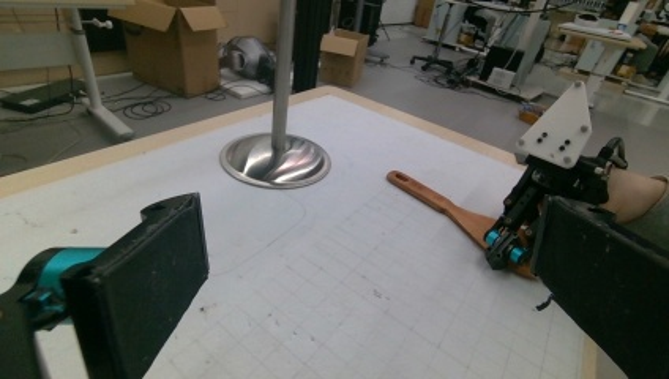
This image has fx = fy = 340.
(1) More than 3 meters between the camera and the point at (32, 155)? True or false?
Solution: false
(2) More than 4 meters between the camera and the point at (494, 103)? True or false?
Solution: false
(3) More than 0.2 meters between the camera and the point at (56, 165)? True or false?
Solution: true
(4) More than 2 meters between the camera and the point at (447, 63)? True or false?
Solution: true
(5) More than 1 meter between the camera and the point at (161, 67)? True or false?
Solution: true
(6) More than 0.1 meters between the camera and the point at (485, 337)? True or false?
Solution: true
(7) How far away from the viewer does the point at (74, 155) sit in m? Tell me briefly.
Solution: The point at (74, 155) is at a depth of 1.49 meters.
